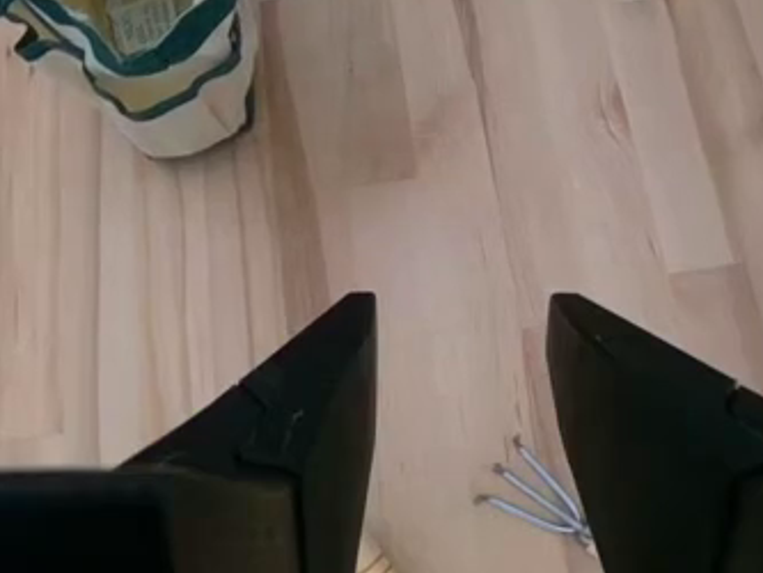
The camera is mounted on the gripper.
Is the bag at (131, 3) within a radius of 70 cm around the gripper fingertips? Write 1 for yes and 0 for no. 1
